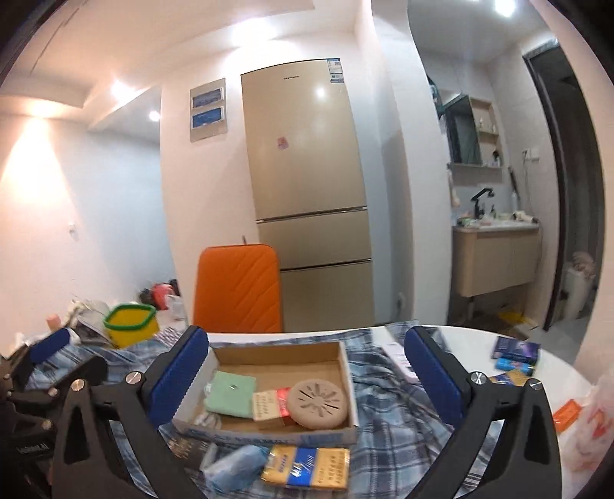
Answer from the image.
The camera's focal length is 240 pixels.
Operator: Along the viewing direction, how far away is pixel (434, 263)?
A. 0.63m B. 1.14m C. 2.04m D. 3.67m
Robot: B
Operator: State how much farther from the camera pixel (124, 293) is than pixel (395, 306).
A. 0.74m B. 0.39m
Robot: A
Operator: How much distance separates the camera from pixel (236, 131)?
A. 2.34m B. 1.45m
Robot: B
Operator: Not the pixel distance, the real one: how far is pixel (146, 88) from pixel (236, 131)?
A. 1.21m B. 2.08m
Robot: A
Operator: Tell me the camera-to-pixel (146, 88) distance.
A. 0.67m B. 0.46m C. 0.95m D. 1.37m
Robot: D
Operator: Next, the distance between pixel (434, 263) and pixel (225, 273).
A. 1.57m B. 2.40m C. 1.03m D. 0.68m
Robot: C
